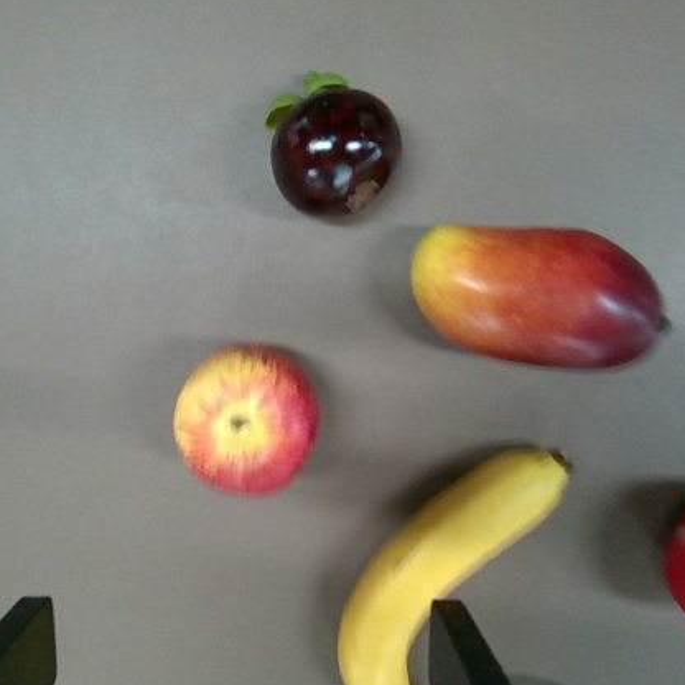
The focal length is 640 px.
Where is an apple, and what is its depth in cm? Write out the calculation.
Position in the image: (246, 409)
Endpoints: (212, 486), (280, 350)
Apparent size = √((280 - 212)² + (486 - 350)²) = 152 px
Physical size ≈ 7.4 cm
Depth = focal length × physical size / apparent size = 640 × 7.4 / 152 = 31.2 cm
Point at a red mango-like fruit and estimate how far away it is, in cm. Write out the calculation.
Position in the image: (560, 298)
Endpoints: (413, 295), (660, 300)
Apparent size = √((660 - 413)² + (300 - 295)²) = 247 px
Physical size ≈ 11.3 cm
Depth = focal length × physical size / apparent size = 640 × 11.3 / 247 = 29.3 cm
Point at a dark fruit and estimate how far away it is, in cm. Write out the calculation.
Position in the image: (336, 142)
Endpoints: (296, 206), (360, 91)
Apparent size = √((360 - 296)² + (206 - 91)²) = 132 px
Physical size ≈ 5.7 cm
Depth = focal length × physical size / apparent size = 640 × 5.7 / 132 = 27.6 cm
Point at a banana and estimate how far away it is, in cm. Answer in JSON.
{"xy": [491, 507], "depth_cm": 32.6}
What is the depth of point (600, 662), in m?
0.38
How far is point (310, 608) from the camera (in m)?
0.39
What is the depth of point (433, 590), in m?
0.34
